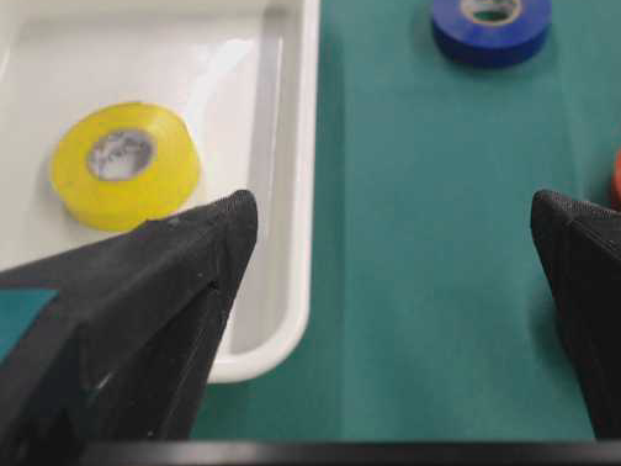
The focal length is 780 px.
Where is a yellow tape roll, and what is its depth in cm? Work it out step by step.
Location: (125, 169)
Opposite edges: (56, 191), (191, 141)
Apparent size = √((191 - 56)² + (191 - 141)²) = 144 px
Real size ≈ 7.3 cm
Distance from the camera = focal length · real size / apparent size = 780 · 7.3 / 144 = 39.5 cm
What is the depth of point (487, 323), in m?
0.378
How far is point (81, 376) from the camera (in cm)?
9.0
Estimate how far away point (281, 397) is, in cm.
35.9
